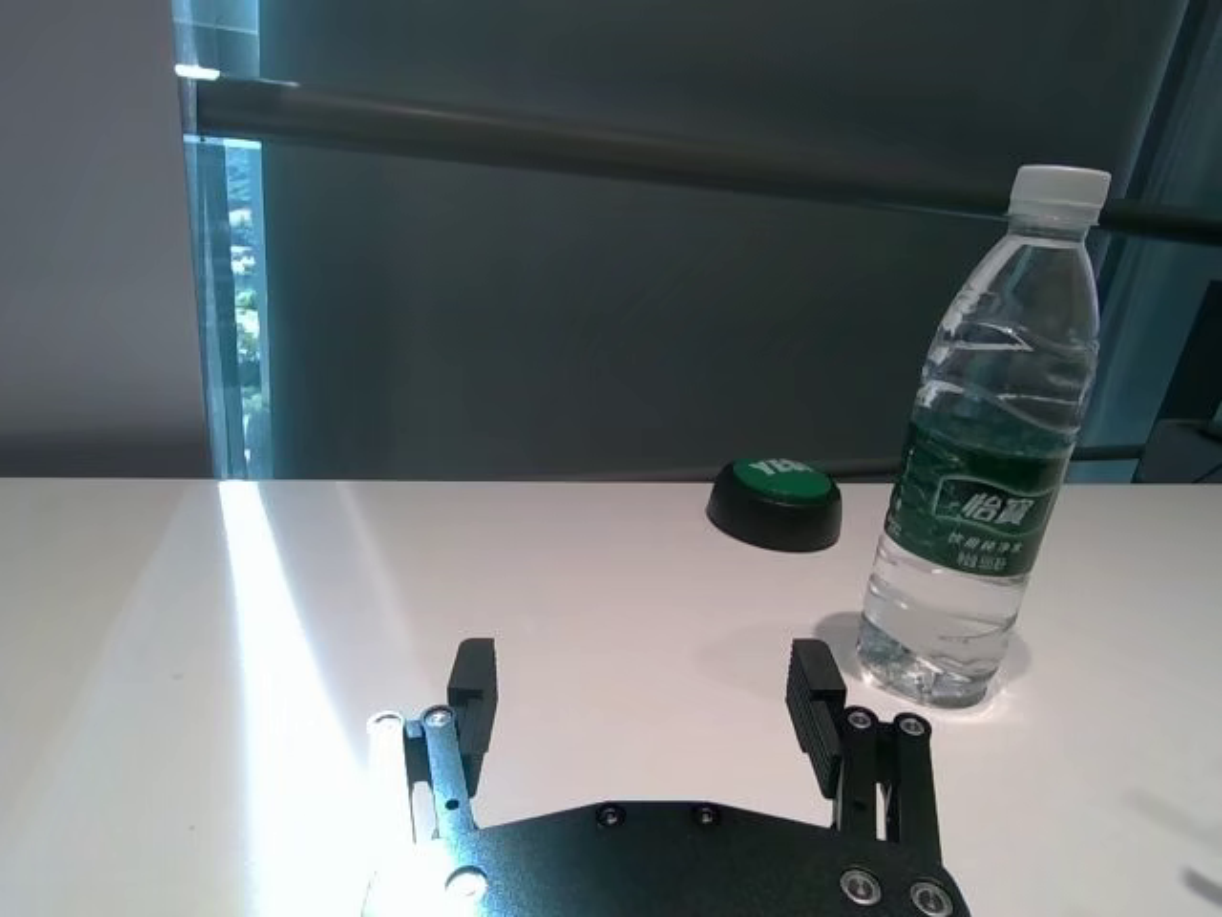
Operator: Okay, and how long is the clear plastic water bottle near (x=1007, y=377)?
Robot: 22.8 centimeters
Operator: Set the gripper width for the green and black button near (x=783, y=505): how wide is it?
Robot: 8.3 centimeters
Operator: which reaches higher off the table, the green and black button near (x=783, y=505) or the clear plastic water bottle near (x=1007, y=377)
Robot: the clear plastic water bottle
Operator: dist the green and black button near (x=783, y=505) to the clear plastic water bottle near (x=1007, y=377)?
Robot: 19.2 centimeters
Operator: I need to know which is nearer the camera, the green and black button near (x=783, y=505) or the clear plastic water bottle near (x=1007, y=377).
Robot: the clear plastic water bottle
